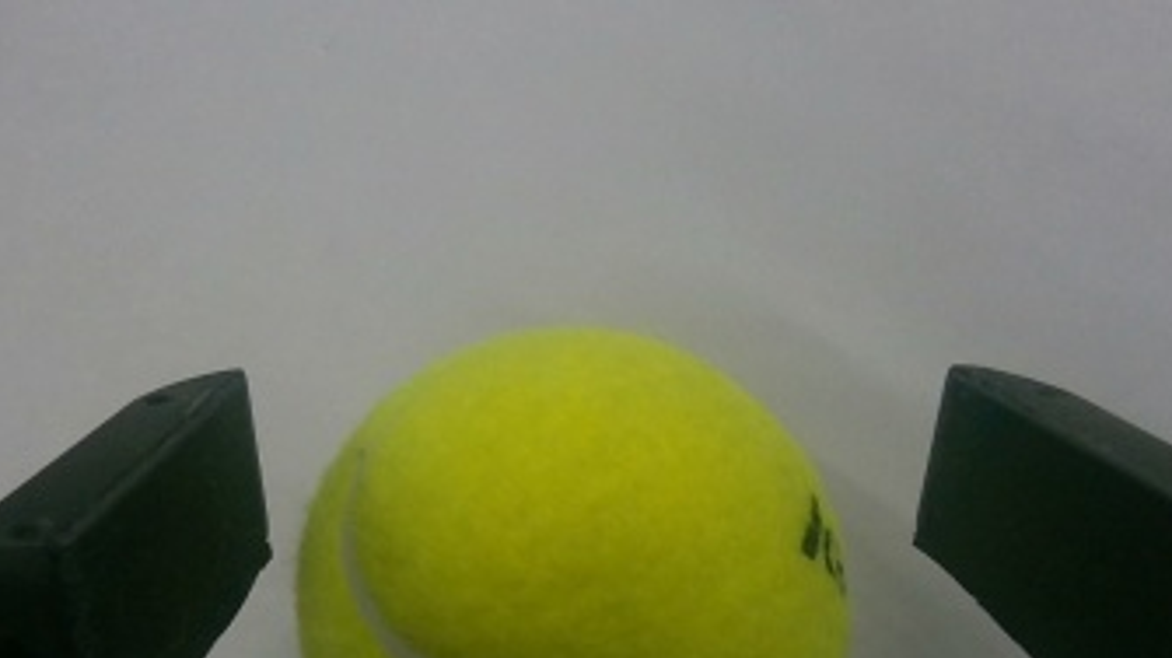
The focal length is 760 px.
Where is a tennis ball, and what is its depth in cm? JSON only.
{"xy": [572, 607], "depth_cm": 6.8}
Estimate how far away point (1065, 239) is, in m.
0.132
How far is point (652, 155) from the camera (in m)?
0.158
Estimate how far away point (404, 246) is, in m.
0.165
